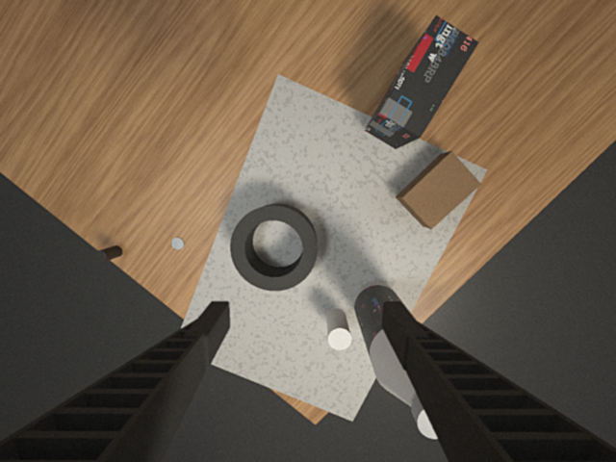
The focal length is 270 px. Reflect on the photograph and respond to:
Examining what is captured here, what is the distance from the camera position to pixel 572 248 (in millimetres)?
993

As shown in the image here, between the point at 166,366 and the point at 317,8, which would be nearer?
the point at 166,366

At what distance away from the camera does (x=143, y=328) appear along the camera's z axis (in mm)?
1089

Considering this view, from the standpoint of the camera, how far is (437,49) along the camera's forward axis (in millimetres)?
267

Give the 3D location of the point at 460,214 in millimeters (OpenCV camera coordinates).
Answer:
(219, -24, 380)

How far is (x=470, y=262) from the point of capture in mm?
393

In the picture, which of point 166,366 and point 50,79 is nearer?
point 166,366

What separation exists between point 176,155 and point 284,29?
8.82 inches

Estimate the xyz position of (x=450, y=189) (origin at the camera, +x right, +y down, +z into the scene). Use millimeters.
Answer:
(185, -54, 344)

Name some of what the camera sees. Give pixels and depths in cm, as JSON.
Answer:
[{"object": "coin", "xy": [177, 243], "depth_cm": 39.7}, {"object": "cylinder", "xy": [338, 329], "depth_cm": 35.0}, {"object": "bottle", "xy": [382, 350], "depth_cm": 25.5}, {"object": "cap", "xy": [108, 253], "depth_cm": 37.5}, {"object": "box", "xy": [422, 84], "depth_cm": 27.2}]

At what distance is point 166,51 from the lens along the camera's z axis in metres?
0.357

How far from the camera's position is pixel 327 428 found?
3.749 feet

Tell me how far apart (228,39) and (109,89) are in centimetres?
17.9

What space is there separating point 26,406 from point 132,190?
58.99 inches

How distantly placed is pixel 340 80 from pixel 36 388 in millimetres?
1700

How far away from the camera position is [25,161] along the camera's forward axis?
1.264ft

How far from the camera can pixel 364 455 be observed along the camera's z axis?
116.0 cm
